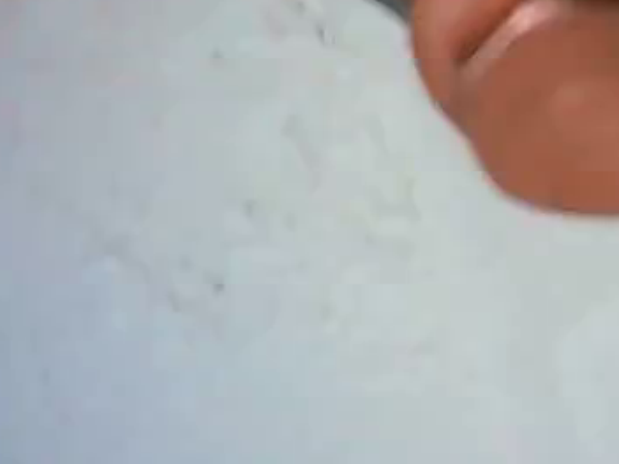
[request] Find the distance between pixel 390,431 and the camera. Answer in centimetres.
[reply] 24.3cm
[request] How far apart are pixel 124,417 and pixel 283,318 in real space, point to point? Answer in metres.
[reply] 0.054m
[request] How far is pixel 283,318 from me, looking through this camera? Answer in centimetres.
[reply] 25.3cm
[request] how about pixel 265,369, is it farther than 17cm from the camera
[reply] Yep
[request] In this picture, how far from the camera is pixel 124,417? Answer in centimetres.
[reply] 23.9cm
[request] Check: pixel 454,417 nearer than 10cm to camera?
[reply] Nope
